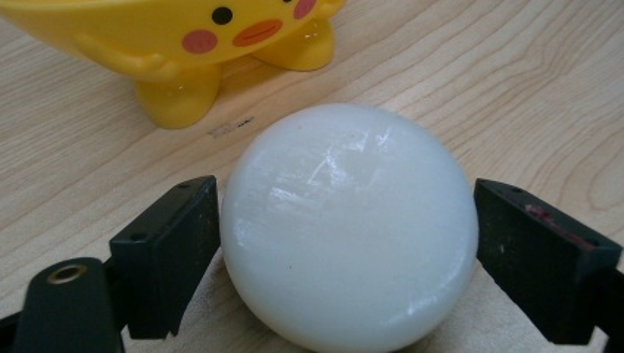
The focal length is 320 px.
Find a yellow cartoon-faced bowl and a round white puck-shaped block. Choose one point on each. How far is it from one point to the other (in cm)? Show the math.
Yellow cartoon-faced bowl: pixel (164, 40), depth ≈ 8.7 cm
Round white puck-shaped block: pixel (349, 212), depth ≈ 7.1 cm
Offset in the image plane ≈ 6.7 cm
Depth offset = 8.7 - 7.1 = 1.6 cm
Straight-line distance = sqrt(offset in the image plane^2 + depth offset^2) = sqrt(6.7^2 + 1.6^2) = 6.9 cm
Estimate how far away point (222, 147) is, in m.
0.124
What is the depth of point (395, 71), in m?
0.144
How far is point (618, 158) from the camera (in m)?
0.126
